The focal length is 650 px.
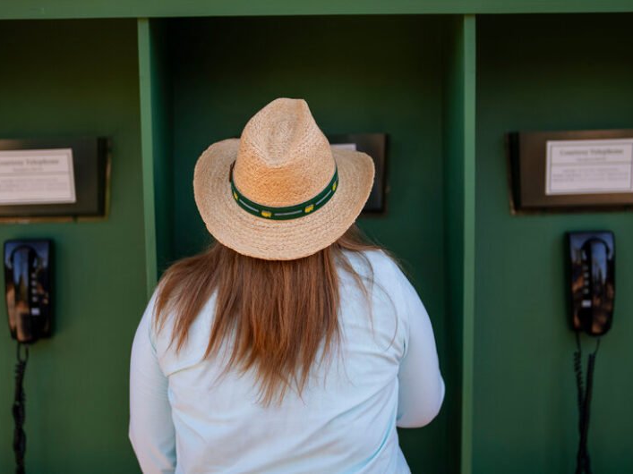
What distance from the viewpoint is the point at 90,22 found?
2339 millimetres

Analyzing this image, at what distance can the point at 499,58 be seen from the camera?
94.2 inches

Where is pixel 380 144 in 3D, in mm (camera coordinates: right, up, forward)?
(228, 333, 2355)

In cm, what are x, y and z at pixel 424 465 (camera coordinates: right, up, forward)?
(41, -87, 250)

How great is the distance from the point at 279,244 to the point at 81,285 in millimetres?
1271

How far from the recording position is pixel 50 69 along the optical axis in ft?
7.67

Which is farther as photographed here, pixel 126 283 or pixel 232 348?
pixel 126 283

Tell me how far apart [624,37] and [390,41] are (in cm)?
85

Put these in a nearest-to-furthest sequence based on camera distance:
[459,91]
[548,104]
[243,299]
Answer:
1. [243,299]
2. [459,91]
3. [548,104]

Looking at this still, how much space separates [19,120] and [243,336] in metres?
1.47

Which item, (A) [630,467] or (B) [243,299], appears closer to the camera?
(B) [243,299]

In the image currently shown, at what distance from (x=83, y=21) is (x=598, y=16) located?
6.10 ft

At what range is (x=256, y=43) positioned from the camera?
2.37 metres

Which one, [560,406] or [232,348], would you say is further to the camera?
[560,406]

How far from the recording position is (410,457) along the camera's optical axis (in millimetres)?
2498

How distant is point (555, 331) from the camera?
2.47 meters

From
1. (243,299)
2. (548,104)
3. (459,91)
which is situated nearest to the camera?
(243,299)

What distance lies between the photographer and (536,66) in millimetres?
2396

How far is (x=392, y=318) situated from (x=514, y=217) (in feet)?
3.70

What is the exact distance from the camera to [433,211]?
2427 mm

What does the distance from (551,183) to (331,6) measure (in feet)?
3.50

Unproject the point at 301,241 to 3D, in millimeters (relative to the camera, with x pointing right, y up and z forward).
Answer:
(-34, -11, 1440)

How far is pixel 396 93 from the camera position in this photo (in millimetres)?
2394
